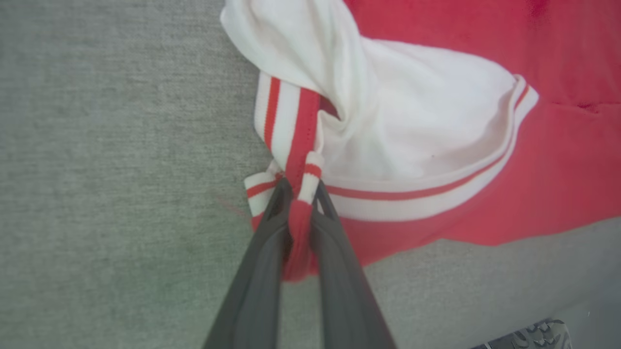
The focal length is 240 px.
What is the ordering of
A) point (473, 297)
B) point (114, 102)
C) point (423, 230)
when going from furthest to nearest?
1. point (473, 297)
2. point (423, 230)
3. point (114, 102)

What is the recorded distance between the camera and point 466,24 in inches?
4.79

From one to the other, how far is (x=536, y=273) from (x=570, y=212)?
0.161ft

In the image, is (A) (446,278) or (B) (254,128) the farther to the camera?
(A) (446,278)

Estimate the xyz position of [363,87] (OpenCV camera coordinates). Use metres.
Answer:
(0.022, -0.031, 0.094)

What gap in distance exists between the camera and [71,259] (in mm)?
88

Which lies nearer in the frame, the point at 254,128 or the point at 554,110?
the point at 254,128

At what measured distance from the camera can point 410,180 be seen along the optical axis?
109 mm

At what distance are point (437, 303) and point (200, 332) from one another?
130 mm

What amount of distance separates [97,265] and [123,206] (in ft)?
0.085

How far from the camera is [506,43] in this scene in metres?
0.129

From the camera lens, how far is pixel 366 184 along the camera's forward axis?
0.352ft

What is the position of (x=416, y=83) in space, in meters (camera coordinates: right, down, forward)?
(0.050, -0.038, 0.109)

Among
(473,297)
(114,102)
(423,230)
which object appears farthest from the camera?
(473,297)

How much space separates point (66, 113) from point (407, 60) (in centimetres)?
14.0

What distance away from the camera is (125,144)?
9.0 centimetres

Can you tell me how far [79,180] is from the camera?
87 mm

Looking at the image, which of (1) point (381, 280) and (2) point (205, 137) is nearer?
(2) point (205, 137)

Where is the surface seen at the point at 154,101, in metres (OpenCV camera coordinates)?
(-0.061, -0.025, 0.092)

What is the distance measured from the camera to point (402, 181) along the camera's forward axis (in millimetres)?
109

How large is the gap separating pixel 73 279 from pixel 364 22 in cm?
16.3

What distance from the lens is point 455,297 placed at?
0.141 metres

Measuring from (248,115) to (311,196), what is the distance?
0.045 metres
